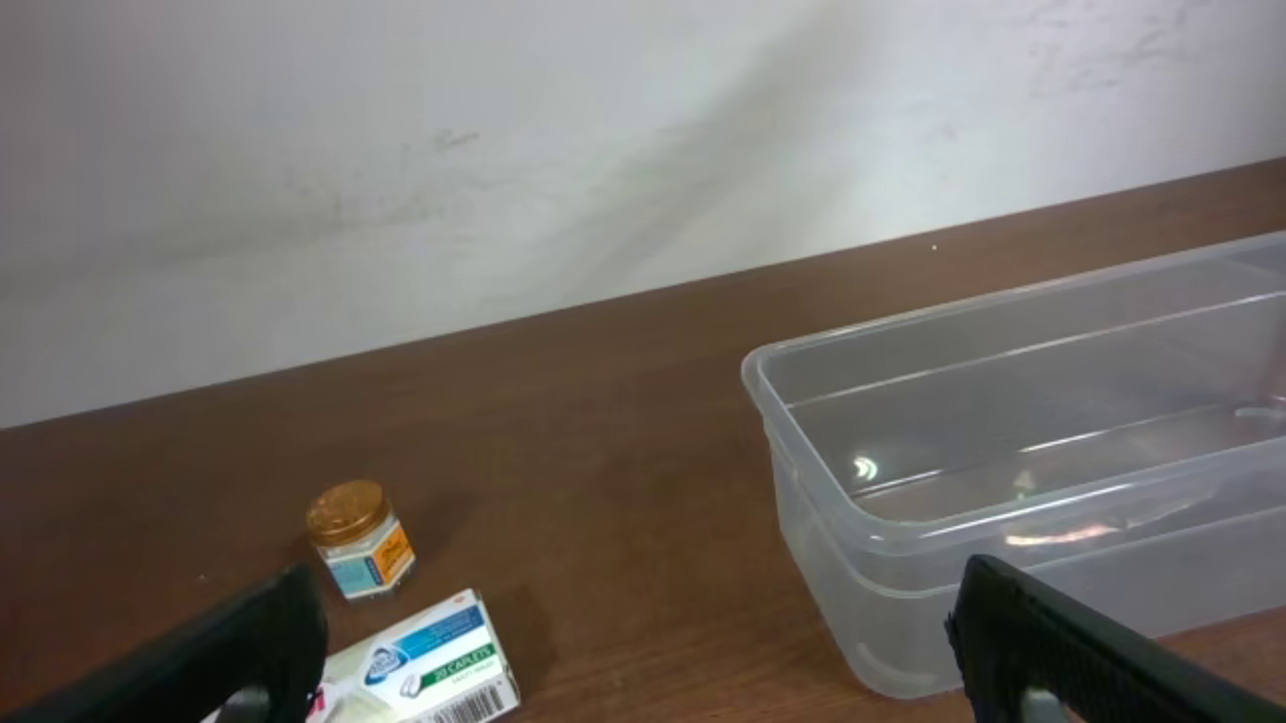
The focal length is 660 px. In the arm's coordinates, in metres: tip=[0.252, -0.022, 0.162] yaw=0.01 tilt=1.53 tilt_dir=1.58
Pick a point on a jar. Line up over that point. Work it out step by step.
Jar: pixel (354, 529)
Spot straight below the gripper: below the picture
Error right in the picture: about -0.159 m
Error up in the picture: about 0.169 m
Picture right, in the arm's axes = (cos(yaw), sin(yaw)) = (cos(0.01), sin(0.01)) = (1.000, 0.010)
Picture up, in the arm's axes = (-sin(yaw), cos(yaw)) = (-0.010, 1.000)
Move = error right * picture right + error up * picture up = -0.159 * (1.000, 0.010) + 0.169 * (-0.010, 1.000) = (-0.161, 0.167) m
Target = tip + move = (0.252, -0.022) + (-0.161, 0.167) = (0.091, 0.145) m
Distance to move = sqrt((-0.161)^2 + 0.167^2) = 0.232 m
Lined up to begin with (within 0.02 m)? 0.232 >= 0.02, so no
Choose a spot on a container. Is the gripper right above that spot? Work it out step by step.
Container: pixel (1037, 424)
Spot straight below the gripper: below the picture
Error right in the picture: about 0.191 m
Error up in the picture: about 0.222 m
Picture right, in the arm's axes = (cos(yaw), sin(yaw)) = (cos(0.01), sin(0.01)) = (1.000, 0.010)
Picture up, in the arm's axes = (-sin(yaw), cos(yaw)) = (-0.010, 1.000)
Move = error right * picture right + error up * picture up = 0.191 * (1.000, 0.010) + 0.222 * (-0.010, 1.000) = (0.189, 0.224) m
Target = tip + move = (0.252, -0.022) + (0.189, 0.224) = (0.441, 0.202) m
Distance to move = sqrt(0.189^2 + 0.224^2) = 0.293 m
Lined up (within 0.02 m)? 0.293 >= 0.02, so no
